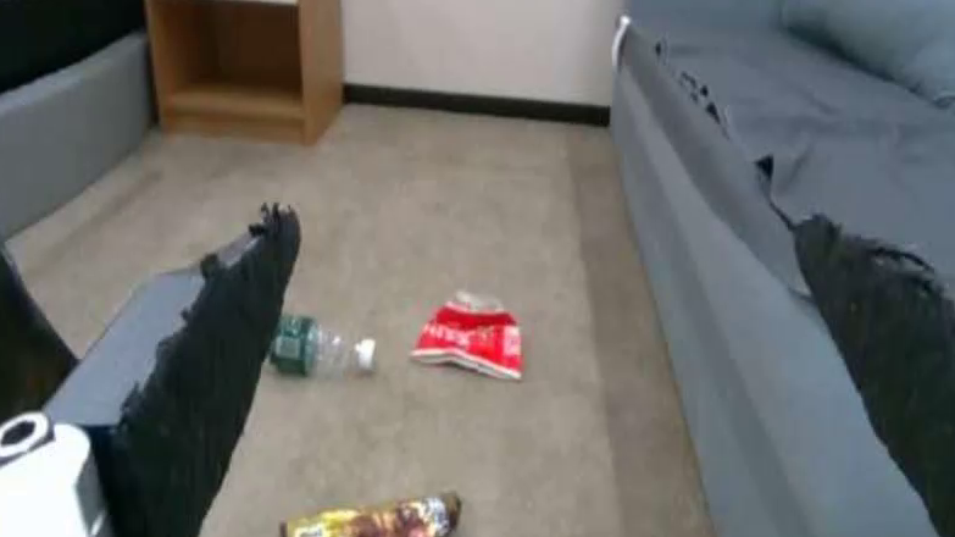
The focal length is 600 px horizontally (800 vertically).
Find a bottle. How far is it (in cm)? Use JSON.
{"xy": [306, 349], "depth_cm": 85.8}
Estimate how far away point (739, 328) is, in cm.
59.2
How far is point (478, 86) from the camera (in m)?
1.820
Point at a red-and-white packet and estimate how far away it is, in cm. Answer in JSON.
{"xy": [472, 333], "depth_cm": 93.9}
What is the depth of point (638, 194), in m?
1.155
